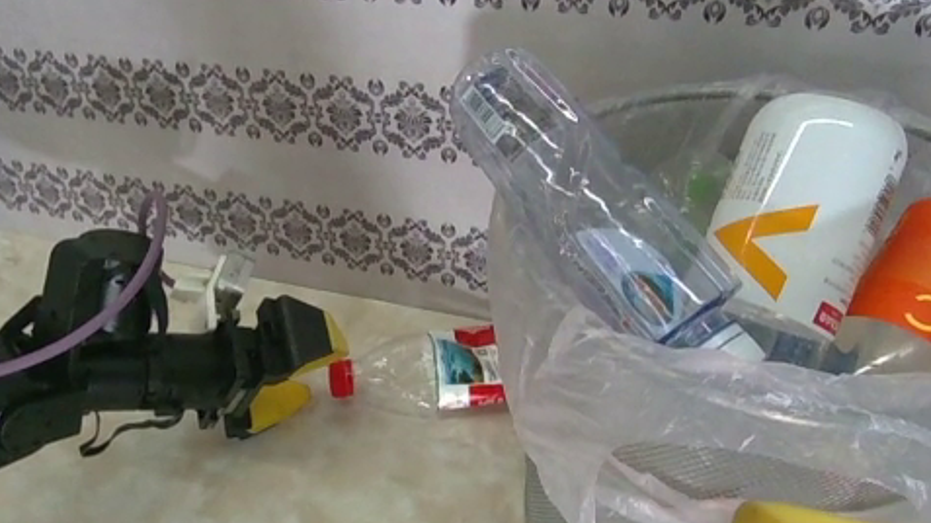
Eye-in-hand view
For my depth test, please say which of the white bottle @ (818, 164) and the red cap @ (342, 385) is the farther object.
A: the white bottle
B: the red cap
B

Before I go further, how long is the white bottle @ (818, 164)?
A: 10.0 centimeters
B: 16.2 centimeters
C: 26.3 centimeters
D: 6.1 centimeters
A

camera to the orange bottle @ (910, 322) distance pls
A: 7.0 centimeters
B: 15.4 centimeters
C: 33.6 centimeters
C

